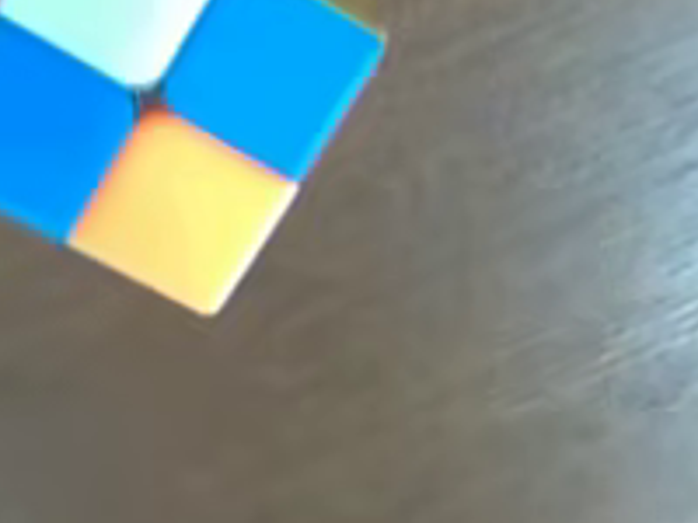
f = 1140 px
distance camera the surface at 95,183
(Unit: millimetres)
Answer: 159 mm
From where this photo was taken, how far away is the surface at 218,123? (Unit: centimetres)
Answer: 15.8 cm
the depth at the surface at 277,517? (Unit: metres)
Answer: 0.245 m
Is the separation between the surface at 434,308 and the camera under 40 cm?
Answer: yes
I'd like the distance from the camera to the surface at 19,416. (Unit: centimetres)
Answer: 22.8 cm
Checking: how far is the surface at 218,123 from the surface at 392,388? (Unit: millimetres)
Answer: 94 mm
